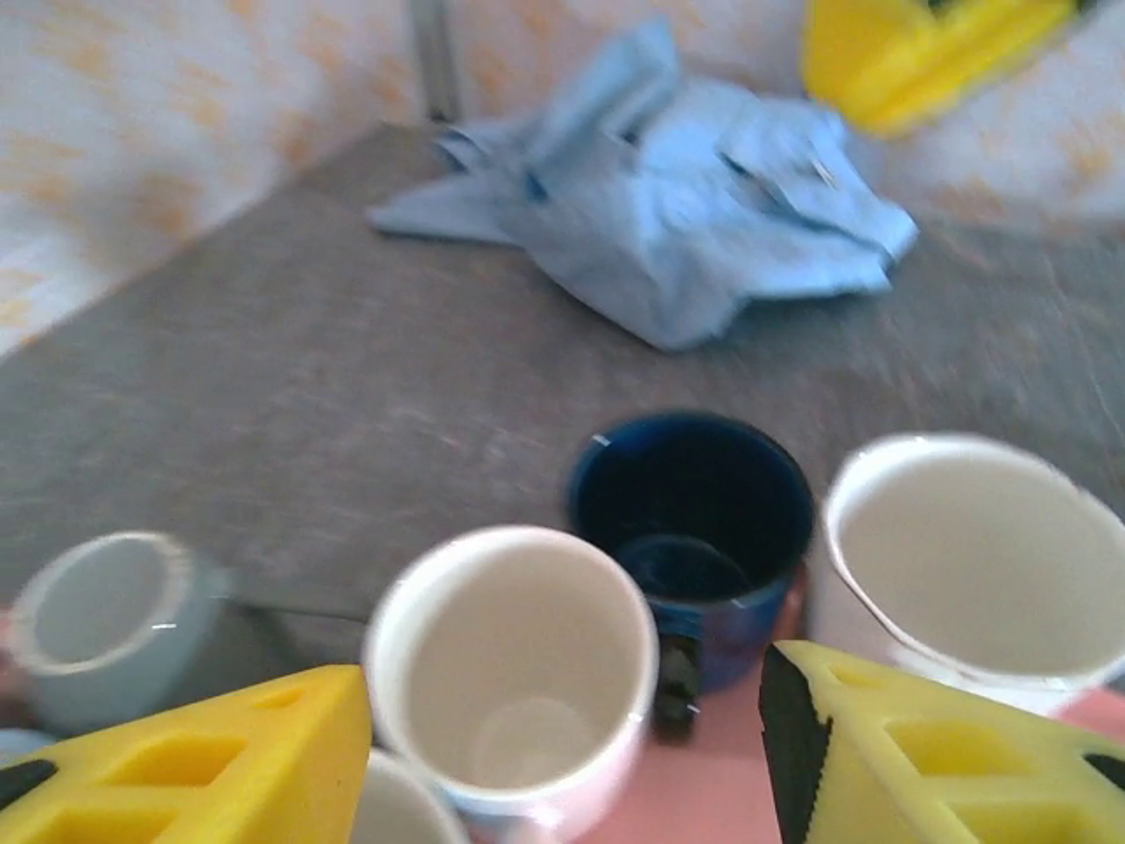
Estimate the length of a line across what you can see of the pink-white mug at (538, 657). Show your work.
Actual size ≈ 7.8 cm
Endpoints: (421, 774), (625, 573)
Size in the image = √((625 − 421)² + (774 − 573)²) = 286 px
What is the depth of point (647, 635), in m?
0.191
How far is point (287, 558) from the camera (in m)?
0.350
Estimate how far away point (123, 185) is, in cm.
53.3
